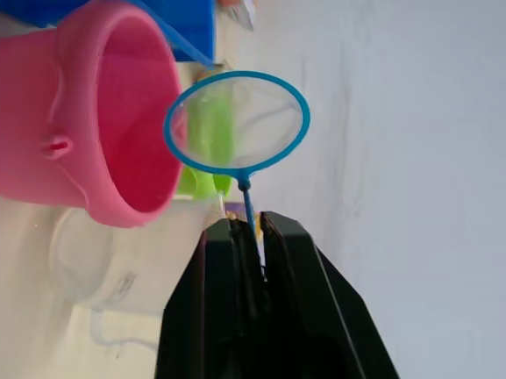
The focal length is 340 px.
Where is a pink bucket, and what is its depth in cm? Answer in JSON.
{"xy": [56, 110], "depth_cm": 13.5}
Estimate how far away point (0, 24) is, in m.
0.179
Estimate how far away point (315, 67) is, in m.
0.714
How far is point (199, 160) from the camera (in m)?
0.167
